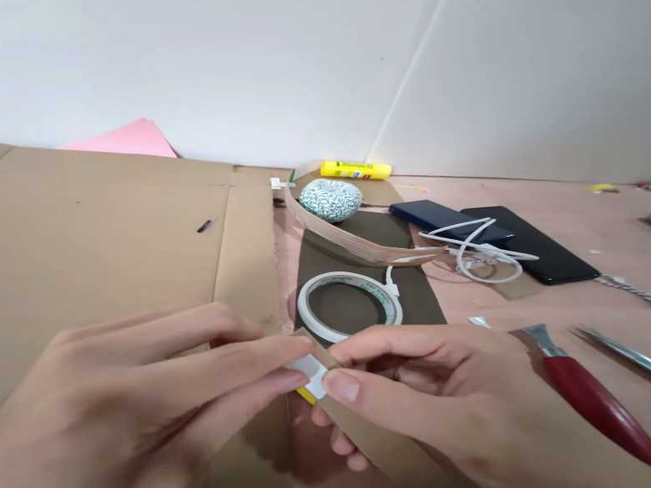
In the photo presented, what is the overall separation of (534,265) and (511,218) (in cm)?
11.2

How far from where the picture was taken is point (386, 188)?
476 mm

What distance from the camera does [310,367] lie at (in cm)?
12.4

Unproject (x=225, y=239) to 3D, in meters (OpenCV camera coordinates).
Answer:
(-0.112, -0.007, 0.279)

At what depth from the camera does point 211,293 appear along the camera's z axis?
0.219 metres

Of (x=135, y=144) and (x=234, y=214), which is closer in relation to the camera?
(x=234, y=214)

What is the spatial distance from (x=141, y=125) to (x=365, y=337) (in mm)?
470

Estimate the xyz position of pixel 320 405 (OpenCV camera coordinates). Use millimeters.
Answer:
(-2, 104, 119)

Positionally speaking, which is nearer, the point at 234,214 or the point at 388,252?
the point at 388,252

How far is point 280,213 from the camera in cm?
36.0

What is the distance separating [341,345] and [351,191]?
0.254 m

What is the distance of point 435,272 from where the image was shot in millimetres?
323

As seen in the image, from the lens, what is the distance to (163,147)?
0.386m

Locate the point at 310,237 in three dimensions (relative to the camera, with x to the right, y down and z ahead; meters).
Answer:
(-0.021, -0.010, 0.326)

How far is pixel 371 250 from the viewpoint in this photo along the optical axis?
29.0cm

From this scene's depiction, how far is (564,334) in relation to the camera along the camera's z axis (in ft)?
0.937

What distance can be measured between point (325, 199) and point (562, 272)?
0.301m

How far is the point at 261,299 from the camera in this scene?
0.222 meters

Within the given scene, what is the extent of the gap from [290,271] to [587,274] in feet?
1.171

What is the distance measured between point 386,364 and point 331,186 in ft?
0.877
